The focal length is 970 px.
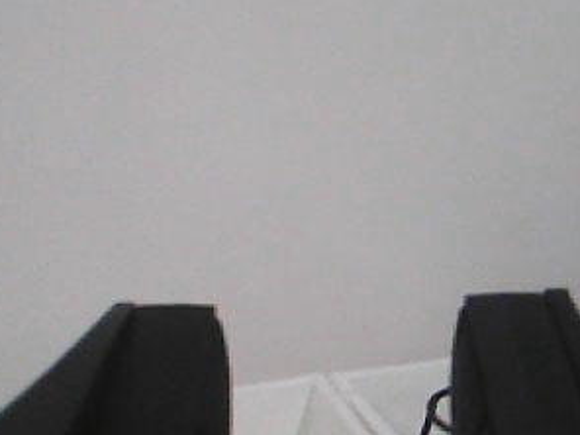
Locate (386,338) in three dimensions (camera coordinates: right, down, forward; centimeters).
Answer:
(8.6, 10.6, 86.2)

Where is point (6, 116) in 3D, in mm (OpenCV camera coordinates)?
(-205, -74, 710)

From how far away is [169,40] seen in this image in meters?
0.73

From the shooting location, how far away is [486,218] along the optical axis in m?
0.86

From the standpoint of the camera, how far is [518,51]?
0.83 m

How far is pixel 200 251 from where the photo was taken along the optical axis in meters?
0.79

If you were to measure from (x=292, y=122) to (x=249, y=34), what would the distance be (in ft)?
0.27

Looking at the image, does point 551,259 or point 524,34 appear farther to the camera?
point 551,259

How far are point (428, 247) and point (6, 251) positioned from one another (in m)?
0.35

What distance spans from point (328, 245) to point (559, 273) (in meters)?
0.24

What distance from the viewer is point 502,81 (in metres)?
0.83

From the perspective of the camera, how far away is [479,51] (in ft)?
2.68

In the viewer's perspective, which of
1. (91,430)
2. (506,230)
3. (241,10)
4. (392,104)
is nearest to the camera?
(91,430)

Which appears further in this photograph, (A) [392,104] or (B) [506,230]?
(B) [506,230]

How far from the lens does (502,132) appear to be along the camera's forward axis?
0.85 meters

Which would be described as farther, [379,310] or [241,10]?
[379,310]

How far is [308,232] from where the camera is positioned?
81.0 cm

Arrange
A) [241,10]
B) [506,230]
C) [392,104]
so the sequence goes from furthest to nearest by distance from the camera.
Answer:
[506,230], [392,104], [241,10]

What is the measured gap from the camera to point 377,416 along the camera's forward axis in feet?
2.37

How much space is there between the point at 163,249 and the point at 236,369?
0.12 meters

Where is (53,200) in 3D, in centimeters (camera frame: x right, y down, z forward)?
(-17.6, -1.3, 73.7)

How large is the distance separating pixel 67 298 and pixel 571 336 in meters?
0.69

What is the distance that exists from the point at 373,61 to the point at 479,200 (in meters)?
0.17
